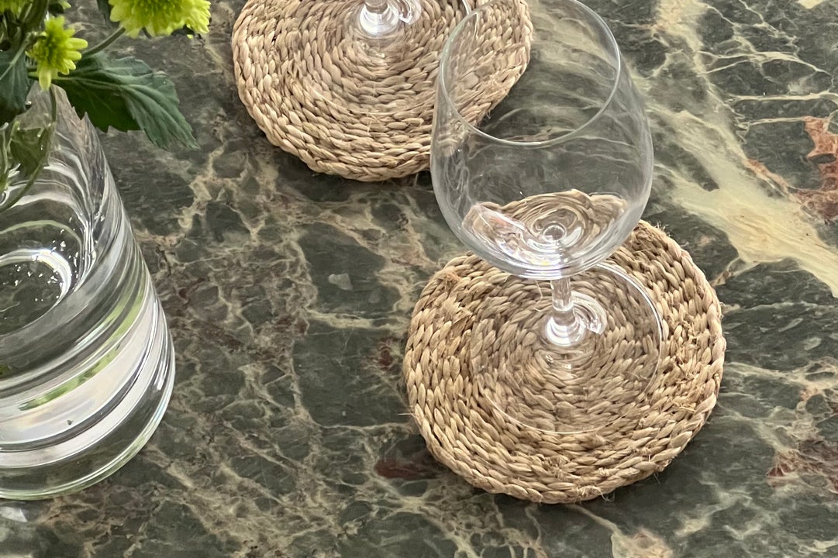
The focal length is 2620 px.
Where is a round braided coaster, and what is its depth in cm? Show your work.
Pixel: (567, 453)
Edges: (414, 411), (722, 355)
Apparent size = sqrt((722 - 414)^2 + (411 - 355)^2) = 313 px
Physical size ≈ 11.4 cm
Depth = focal length * physical size / apparent size = 2620 * 11.4 / 313 = 95.4 cm
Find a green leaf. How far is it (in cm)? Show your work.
Pixel: (127, 98)
Edges: (72, 70), (193, 134)
Apparent size = sqrt((193 - 72)^2 + (134 - 70)^2) = 137 px
Physical size ≈ 4.6 cm
Depth = focal length * physical size / apparent size = 2620 * 4.6 / 137 = 88.0 cm
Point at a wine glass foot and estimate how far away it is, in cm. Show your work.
Pixel: (568, 353)
Edges: (470, 356), (660, 349)
Apparent size = sqrt((660 - 470)^2 + (356 - 349)^2) = 190 px
Physical size ≈ 7.0 cm
Depth = focal length * physical size / apparent size = 2620 * 7.0 / 190 = 96.5 cm
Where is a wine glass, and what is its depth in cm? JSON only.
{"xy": [549, 210], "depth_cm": 91.0}
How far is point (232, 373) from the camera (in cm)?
98.1
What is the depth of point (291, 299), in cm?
99.6
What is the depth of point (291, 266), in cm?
100.4
